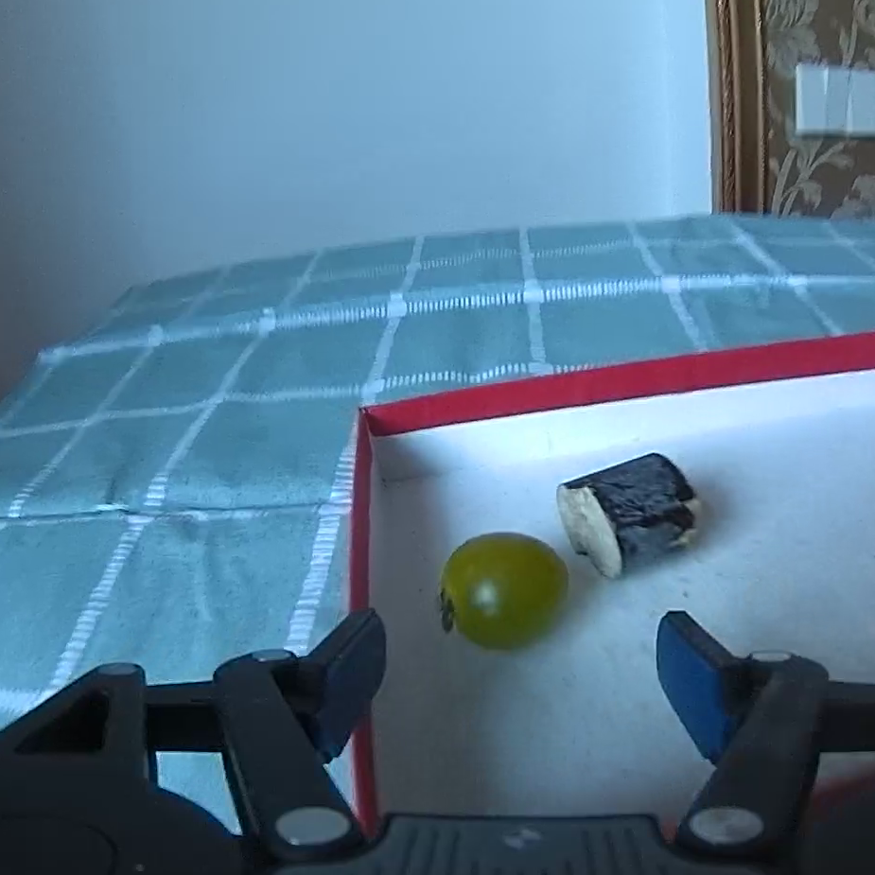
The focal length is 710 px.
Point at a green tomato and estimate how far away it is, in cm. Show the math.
Location: (506, 589)
Edges: (439, 591), (567, 591)
Span in pixels = 567 - 439 = 128 px
Physical span ≈ 3.5 cm
Distance from the camera = focal length × physical span / span in pixels = 710 × 3.5 / 128 = 19.4 cm
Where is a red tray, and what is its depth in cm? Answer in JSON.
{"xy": [637, 384], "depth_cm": 28.0}
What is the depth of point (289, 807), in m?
0.063
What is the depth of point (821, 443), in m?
0.275
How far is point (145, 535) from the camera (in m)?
0.259
